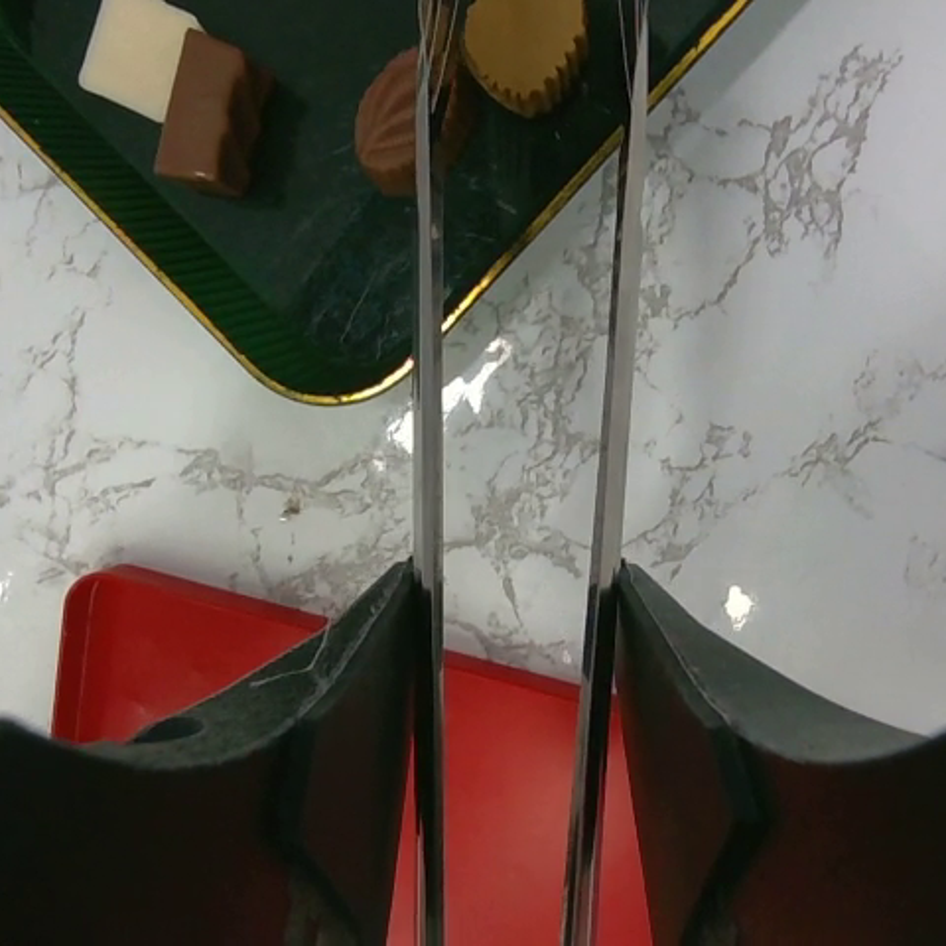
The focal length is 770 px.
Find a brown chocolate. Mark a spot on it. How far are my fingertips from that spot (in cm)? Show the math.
Where the fingertips would meet: pixel (514, 582), depth ≈ 14.9 cm
Brown chocolate: pixel (219, 93), depth ≈ 18.7 cm
Forward = object depth - fingertip depth = 18.7 - 14.9 = 3.8 cm
Right of the fingertips ≈ -7.3 cm
Down from the fingertips ≈ -11.4 cm
Straight-line distance = √(forward² + right² + down²) = √(3.8² + (-7.3)² + (-11.4)²) = 14.1 cm
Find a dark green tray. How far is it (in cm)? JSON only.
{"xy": [298, 270], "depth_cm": 21.1}
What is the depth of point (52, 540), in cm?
23.8
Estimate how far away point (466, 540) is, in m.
0.21
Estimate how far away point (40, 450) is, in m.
0.23
